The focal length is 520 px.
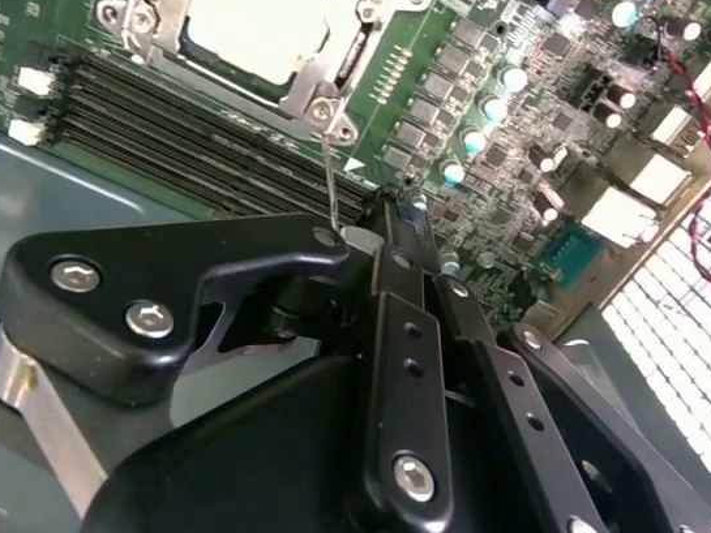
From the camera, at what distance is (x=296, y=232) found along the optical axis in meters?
0.111

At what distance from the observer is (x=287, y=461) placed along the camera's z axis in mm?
68

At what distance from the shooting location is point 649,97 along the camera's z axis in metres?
0.196

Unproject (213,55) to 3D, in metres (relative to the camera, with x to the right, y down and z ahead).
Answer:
(-0.052, -0.077, 0.186)

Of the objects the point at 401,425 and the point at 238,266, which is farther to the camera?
the point at 238,266

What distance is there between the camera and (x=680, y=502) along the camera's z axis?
8.7cm

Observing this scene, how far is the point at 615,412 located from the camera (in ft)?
0.345

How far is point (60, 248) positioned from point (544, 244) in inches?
7.85

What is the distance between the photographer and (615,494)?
0.092m

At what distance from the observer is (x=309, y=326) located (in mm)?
114

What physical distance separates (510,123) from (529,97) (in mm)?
12

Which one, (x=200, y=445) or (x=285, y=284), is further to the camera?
(x=285, y=284)

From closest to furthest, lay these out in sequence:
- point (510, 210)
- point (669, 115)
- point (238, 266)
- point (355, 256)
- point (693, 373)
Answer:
point (238, 266), point (355, 256), point (693, 373), point (669, 115), point (510, 210)

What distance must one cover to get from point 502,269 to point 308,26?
13.3cm

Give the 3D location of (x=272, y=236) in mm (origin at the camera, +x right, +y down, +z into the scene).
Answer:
(-17, -6, 106)

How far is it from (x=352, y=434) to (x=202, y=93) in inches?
6.38

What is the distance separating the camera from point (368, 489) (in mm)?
62
